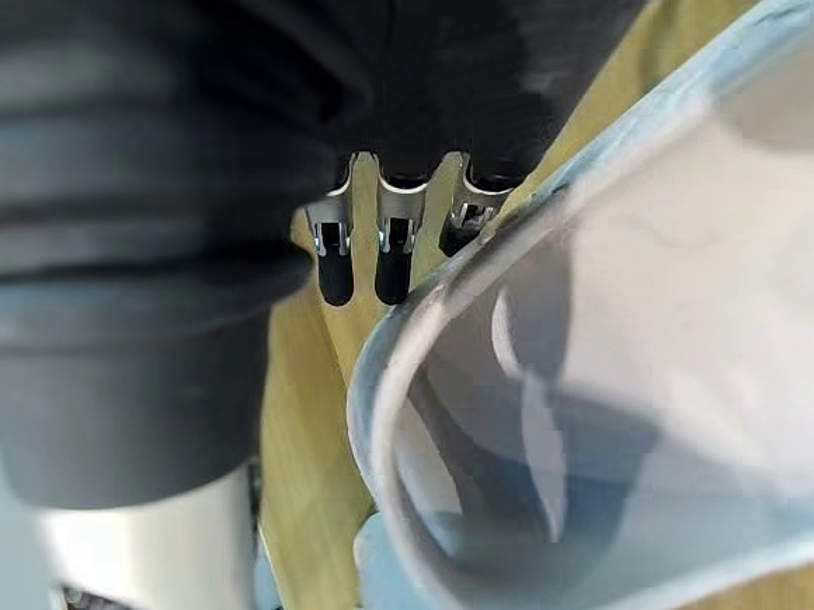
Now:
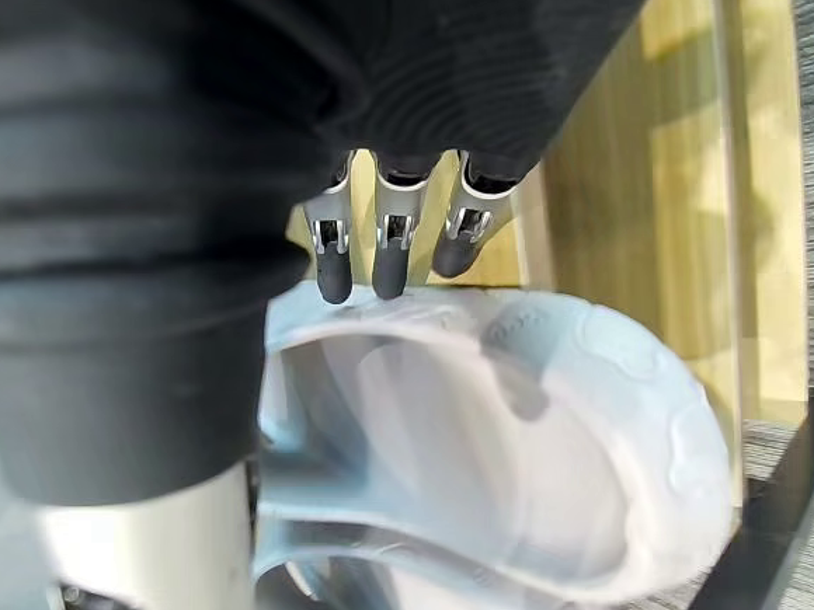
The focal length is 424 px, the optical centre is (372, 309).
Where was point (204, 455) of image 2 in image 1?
on the gripper
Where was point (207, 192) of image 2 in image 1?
on the gripper
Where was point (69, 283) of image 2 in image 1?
on the gripper
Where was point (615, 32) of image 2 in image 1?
on the gripper
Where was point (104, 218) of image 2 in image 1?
on the gripper
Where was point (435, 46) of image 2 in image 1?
on the gripper
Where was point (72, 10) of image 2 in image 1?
on the gripper
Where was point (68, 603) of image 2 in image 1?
on the gripper
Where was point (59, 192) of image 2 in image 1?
on the gripper
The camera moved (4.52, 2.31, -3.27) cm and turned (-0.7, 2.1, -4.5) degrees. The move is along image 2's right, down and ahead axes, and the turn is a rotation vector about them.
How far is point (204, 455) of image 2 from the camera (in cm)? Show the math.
In image 1: it moves with the camera, so can't triangulate
Depth: about 5.1 cm
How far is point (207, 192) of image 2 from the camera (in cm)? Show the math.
In image 1: it moves with the camera, so can't triangulate
Depth: about 4.5 cm
